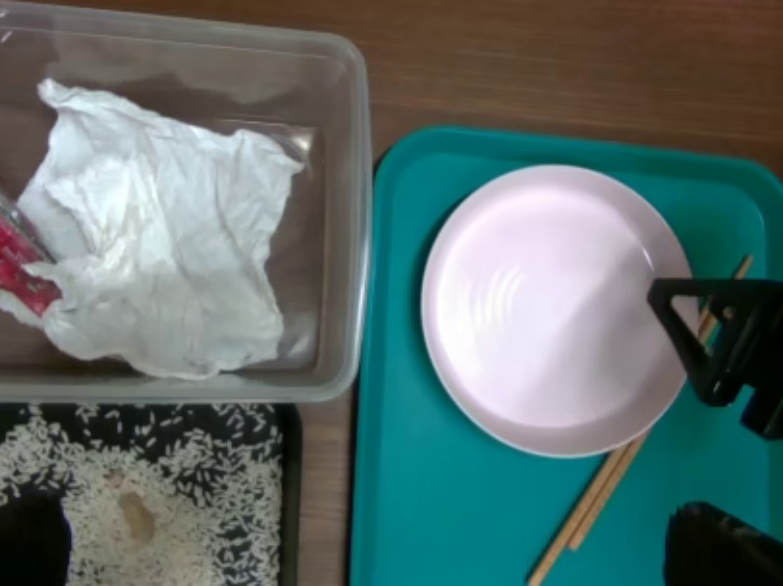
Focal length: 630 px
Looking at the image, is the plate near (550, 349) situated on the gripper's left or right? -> Right.
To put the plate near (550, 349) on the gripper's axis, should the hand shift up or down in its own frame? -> Down.
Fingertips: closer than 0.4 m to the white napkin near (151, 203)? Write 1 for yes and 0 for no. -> 1
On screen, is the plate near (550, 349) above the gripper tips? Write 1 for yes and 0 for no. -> 1.
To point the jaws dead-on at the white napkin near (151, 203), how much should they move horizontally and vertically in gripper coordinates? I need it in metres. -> 0.132 m to the left; 0.038 m down.
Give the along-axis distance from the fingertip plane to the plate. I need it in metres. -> 0.289 m.
